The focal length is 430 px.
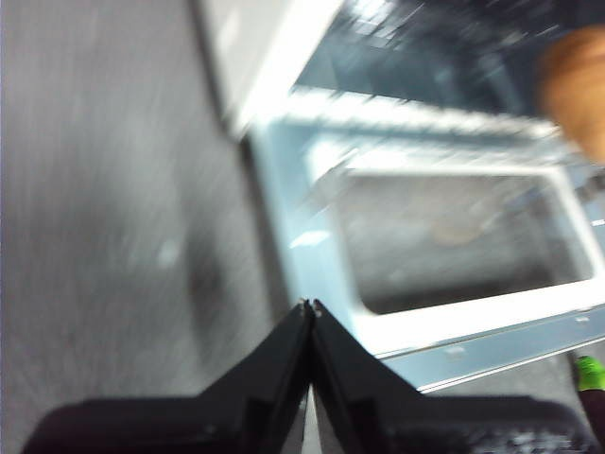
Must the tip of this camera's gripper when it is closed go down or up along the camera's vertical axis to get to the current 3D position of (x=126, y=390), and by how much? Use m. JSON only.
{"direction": "down", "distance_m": 0.045}

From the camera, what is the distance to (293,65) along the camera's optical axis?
0.696 ft

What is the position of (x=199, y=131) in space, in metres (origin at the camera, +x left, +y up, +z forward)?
(0.070, 0.061, 0.273)

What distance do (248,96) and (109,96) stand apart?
0.301 feet

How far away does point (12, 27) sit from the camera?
24.9 centimetres

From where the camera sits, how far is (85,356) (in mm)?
197

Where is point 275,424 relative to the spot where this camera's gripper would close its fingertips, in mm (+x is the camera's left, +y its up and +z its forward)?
(7, -5, -47)

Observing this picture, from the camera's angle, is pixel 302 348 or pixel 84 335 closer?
pixel 302 348

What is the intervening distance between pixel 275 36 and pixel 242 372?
15.6cm

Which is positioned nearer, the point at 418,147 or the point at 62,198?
the point at 62,198

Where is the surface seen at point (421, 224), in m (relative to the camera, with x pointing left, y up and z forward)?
(-0.084, 0.002, 0.324)

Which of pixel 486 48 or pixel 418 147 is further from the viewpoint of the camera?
pixel 486 48

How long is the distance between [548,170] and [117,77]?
14.99 inches

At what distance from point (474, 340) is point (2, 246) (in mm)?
247

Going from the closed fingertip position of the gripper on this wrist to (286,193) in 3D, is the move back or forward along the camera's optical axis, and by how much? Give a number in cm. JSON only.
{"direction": "forward", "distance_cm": 10.7}

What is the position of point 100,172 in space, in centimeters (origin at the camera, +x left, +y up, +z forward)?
(11.4, 3.0, 23.6)

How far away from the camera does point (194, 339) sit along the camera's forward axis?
0.724ft

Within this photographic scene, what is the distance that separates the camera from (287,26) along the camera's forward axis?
188mm

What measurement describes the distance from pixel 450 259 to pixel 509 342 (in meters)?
0.082

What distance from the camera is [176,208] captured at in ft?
0.807

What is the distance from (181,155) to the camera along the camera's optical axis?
0.856ft

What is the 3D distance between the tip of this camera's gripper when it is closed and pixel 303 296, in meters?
0.086

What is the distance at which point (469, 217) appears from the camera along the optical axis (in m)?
0.350

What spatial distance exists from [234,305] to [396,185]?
161 millimetres

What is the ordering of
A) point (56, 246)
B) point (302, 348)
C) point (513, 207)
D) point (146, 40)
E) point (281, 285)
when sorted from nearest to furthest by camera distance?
point (302, 348)
point (56, 246)
point (281, 285)
point (146, 40)
point (513, 207)

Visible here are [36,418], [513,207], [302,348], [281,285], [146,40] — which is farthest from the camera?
[513,207]

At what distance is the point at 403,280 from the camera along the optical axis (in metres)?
0.295
